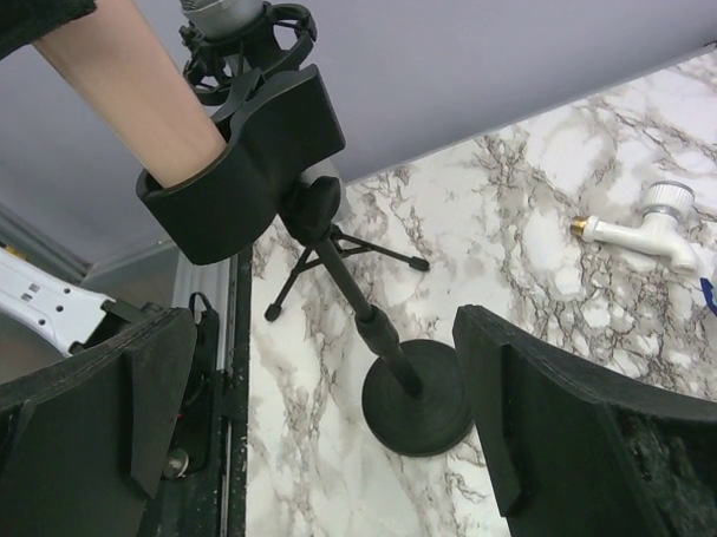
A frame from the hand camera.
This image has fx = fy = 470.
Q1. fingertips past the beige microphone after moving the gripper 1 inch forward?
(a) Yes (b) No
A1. (b) No

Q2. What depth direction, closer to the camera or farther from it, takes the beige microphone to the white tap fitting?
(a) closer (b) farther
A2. (b) farther

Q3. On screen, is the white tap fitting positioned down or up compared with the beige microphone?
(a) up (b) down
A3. (b) down

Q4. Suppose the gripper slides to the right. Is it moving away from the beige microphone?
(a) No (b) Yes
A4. (b) Yes

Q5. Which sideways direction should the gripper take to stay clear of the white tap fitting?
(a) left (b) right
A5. (a) left

